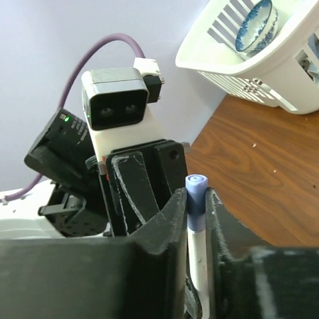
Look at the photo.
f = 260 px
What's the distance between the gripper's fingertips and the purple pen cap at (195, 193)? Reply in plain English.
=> From the fingertips, the distance to the purple pen cap at (195, 193) comes to 0.4 inches.
